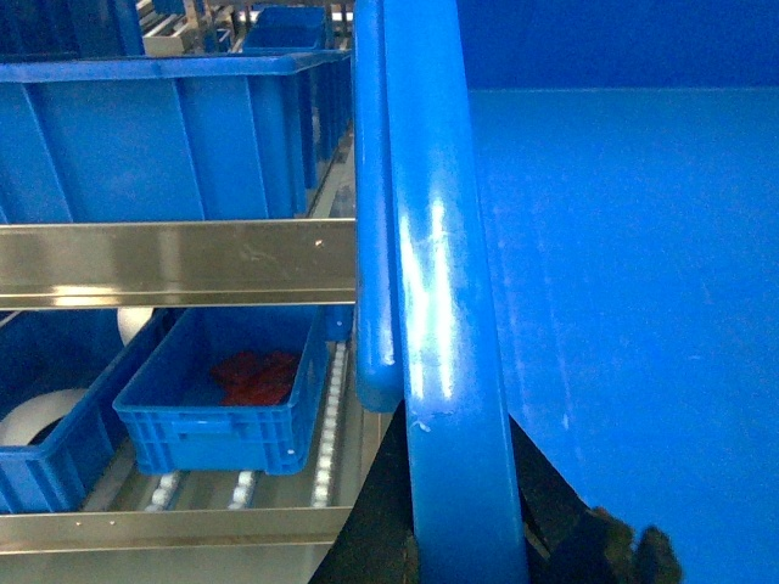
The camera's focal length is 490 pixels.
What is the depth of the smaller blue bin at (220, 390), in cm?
87.1
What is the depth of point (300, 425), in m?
0.886
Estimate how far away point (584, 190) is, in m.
0.275
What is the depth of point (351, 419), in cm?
105.0
